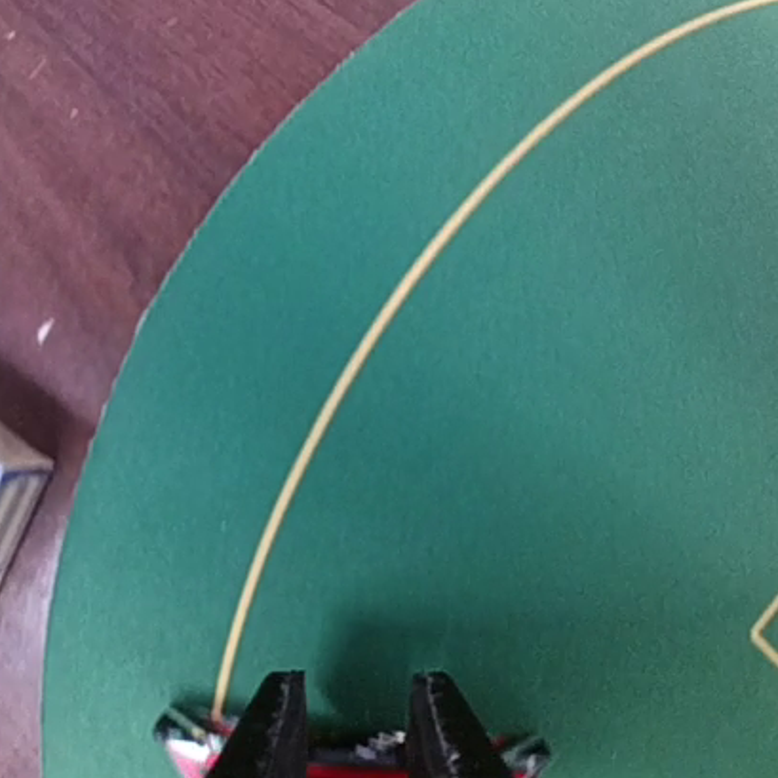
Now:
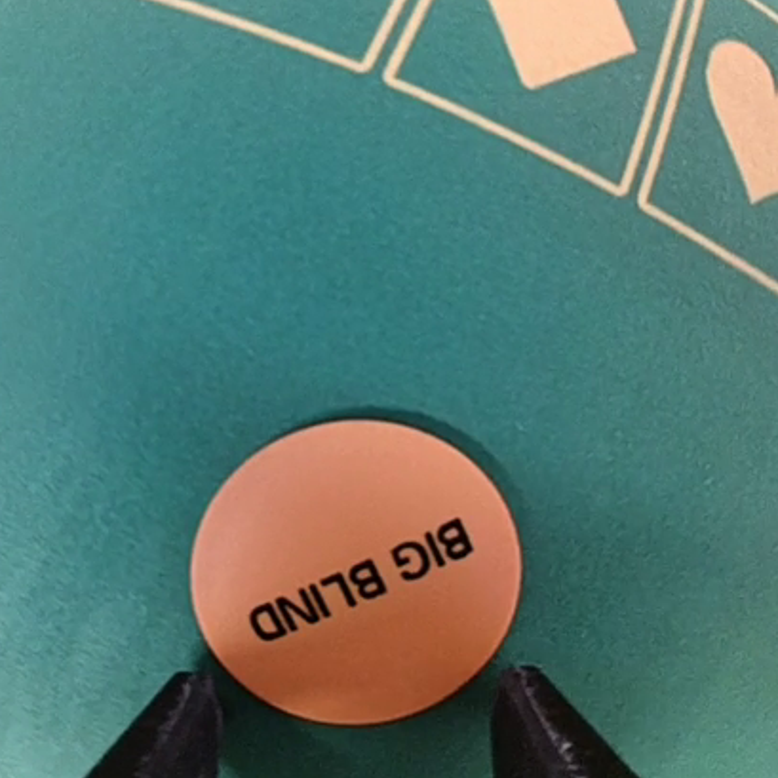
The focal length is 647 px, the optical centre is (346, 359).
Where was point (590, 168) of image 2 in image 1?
out of view
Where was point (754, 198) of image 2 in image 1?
out of view
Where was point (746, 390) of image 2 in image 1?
out of view
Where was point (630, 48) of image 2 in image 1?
out of view
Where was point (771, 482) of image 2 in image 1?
out of view
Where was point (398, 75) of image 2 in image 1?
out of view
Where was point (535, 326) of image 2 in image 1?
out of view
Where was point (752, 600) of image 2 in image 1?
out of view
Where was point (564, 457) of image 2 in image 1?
out of view
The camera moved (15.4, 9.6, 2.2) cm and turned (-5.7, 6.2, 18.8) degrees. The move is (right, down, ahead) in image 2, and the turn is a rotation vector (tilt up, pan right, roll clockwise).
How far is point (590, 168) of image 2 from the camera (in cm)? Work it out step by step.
Same point in image 1: out of view, so can't triangulate
Depth ≈ 9.5 cm
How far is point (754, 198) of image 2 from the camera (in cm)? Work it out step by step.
Same point in image 1: out of view, so can't triangulate
Depth ≈ 9.6 cm
